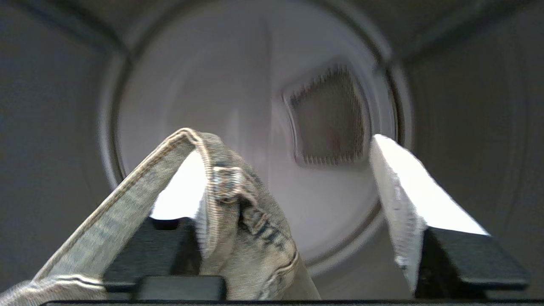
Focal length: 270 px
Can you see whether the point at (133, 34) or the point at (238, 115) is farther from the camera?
The point at (238, 115)
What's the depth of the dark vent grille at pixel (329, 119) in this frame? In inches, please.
23.9 in
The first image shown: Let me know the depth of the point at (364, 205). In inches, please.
23.5 in
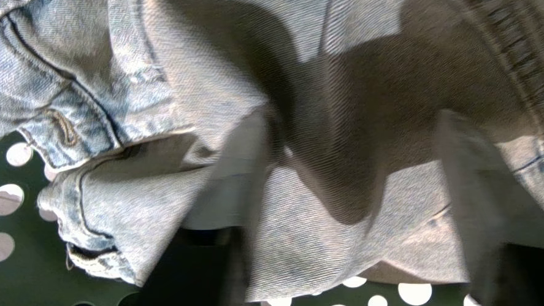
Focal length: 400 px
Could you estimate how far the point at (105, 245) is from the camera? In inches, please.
7.4 in
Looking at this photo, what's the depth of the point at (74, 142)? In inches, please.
7.3 in
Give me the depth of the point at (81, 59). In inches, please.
6.8 in
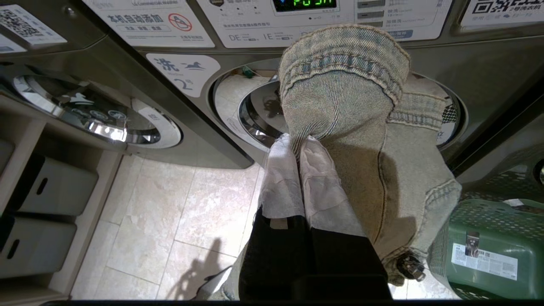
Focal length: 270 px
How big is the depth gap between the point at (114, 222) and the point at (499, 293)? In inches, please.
20.5 in
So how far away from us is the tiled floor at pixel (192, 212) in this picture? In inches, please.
51.6 in
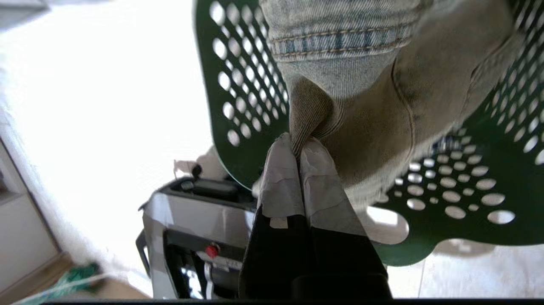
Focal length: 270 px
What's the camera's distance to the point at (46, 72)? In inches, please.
36.9 in
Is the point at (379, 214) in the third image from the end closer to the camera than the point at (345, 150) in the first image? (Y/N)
Y
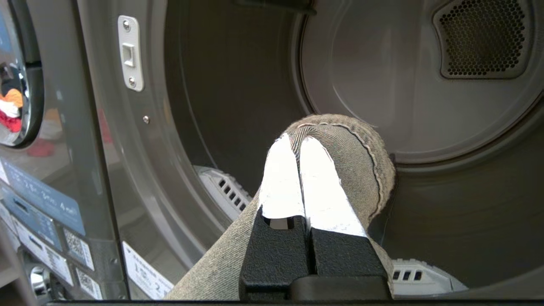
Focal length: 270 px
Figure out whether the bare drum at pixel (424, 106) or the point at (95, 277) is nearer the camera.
The point at (95, 277)
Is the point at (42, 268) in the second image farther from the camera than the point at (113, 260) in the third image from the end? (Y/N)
N
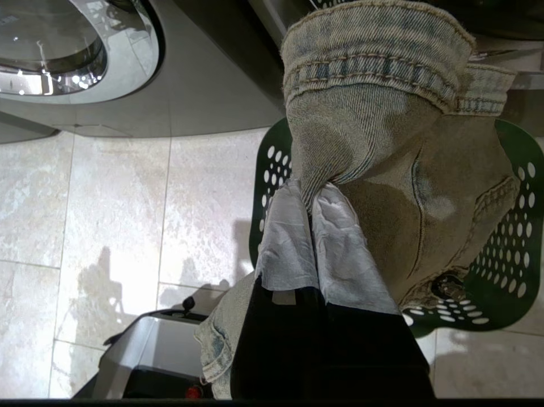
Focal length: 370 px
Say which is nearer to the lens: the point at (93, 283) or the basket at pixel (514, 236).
The basket at pixel (514, 236)
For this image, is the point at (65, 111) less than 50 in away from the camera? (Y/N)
Y
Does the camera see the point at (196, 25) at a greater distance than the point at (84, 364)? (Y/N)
N
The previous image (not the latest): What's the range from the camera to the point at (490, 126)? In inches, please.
26.4 in
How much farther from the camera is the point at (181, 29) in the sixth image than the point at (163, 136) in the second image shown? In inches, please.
11.0 in
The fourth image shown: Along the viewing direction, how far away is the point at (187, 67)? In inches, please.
27.2 in
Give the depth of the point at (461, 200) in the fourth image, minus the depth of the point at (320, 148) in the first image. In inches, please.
-12.0 in
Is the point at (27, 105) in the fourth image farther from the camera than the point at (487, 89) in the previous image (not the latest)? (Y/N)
Y
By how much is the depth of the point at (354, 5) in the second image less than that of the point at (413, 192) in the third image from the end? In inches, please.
8.4 in
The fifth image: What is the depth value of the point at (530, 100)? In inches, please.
23.8 in
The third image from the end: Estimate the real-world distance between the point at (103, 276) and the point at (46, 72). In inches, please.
42.8 in
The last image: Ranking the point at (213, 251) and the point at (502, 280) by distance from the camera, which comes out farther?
The point at (213, 251)
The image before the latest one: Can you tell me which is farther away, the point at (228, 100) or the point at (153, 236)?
The point at (228, 100)
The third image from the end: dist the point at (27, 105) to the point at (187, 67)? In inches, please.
33.5 in
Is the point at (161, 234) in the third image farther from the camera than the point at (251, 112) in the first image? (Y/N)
Y
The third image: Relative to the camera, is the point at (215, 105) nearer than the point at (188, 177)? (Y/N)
Y
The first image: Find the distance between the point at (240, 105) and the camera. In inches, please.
24.8 in
